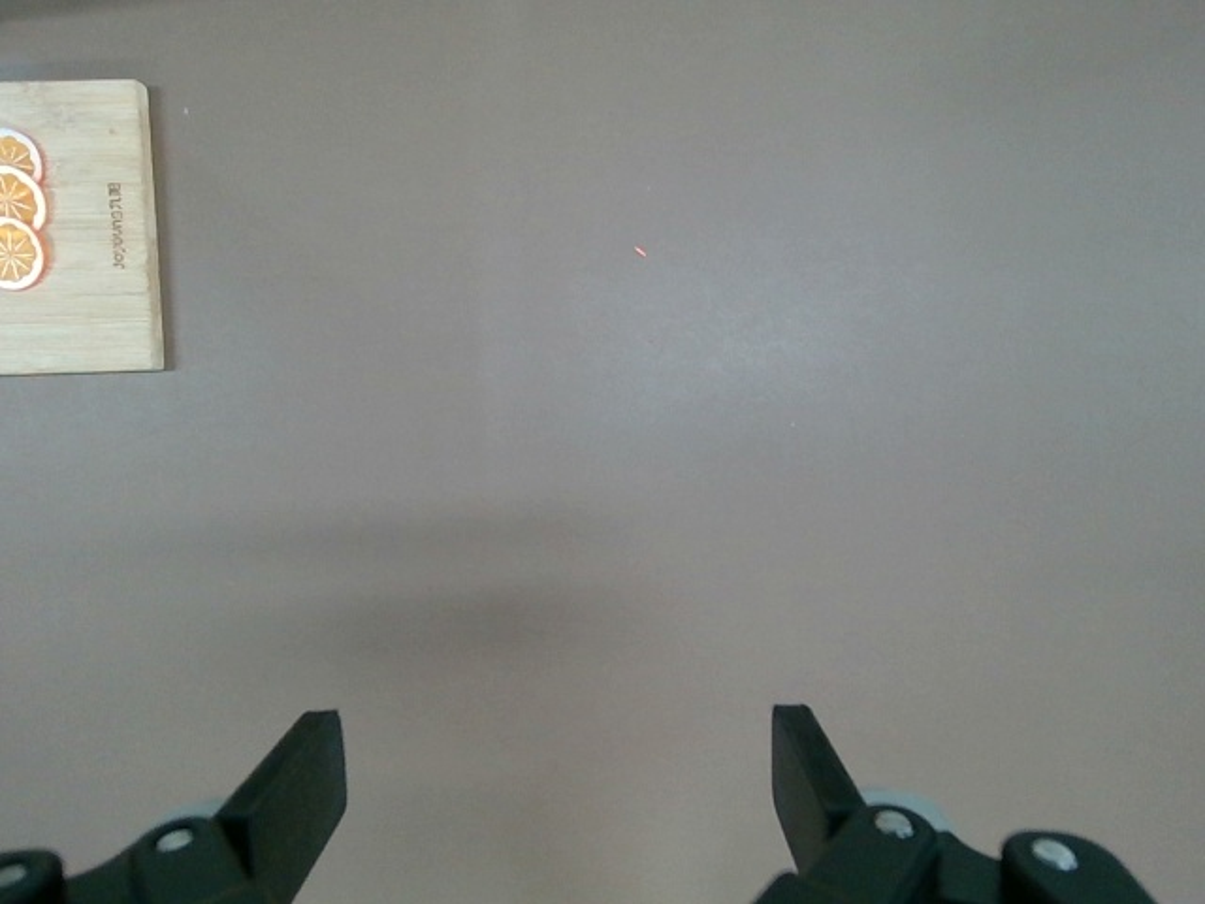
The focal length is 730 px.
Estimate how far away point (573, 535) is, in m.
0.633
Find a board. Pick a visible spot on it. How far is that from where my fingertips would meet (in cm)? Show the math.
Where the fingertips would meet: pixel (559, 720), depth ≈ 16.4 cm
Board: pixel (81, 309), depth ≈ 60.8 cm
Forward = object depth - fingertip depth = 60.8 - 16.4 = 44.4 cm
Right of the fingertips ≈ -43.2 cm
Down from the fingertips ≈ -18.2 cm
Distance = √(forward² + right² + down²) = √(44.4² + (-43.2)² + (-18.2)²) = 64.6 cm
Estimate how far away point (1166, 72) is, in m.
0.600
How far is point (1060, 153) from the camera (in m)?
0.605
